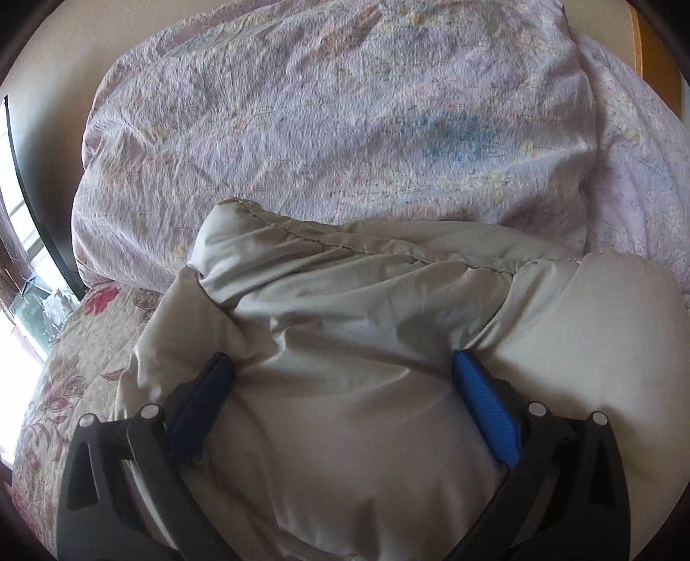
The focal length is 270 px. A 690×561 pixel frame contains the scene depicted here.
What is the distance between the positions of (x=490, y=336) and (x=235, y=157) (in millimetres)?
206

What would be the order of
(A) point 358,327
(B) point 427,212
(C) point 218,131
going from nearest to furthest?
(A) point 358,327, (B) point 427,212, (C) point 218,131

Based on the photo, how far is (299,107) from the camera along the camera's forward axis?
6.19 inches

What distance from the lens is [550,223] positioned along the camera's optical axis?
5.72 inches

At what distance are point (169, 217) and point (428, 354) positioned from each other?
0.221m

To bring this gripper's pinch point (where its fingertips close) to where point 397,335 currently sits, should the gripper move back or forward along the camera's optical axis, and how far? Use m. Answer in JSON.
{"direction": "back", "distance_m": 0.019}

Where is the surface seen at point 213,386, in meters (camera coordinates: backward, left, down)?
(-0.090, 0.052, 0.041)

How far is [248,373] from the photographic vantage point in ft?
0.384

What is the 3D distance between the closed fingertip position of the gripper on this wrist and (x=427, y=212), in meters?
0.093

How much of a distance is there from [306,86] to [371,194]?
0.315 ft

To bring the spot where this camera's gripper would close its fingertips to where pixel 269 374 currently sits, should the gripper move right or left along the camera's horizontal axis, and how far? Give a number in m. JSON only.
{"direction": "left", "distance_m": 0.035}

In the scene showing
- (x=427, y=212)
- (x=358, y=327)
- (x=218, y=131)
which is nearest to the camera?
(x=358, y=327)

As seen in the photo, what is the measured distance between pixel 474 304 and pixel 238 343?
11.6cm

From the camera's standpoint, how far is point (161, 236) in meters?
0.187

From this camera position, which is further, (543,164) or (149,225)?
(149,225)

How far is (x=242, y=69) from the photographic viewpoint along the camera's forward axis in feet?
0.477

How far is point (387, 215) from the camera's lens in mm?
157

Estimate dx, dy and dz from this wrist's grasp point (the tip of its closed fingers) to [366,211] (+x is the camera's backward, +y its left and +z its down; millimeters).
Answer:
(-30, -15, -79)

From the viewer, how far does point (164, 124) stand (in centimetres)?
17.4

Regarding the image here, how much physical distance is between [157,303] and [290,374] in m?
0.211

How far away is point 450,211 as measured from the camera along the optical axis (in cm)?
14.6

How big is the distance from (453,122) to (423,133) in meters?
0.023

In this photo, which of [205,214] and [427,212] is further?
[205,214]

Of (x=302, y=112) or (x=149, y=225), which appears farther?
(x=149, y=225)

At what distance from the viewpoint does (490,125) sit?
0.132m

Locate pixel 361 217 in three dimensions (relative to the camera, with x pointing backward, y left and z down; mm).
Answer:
(-161, -11, -40)

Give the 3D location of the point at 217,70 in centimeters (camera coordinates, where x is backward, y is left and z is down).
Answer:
(-14.4, 10.2, -17.1)
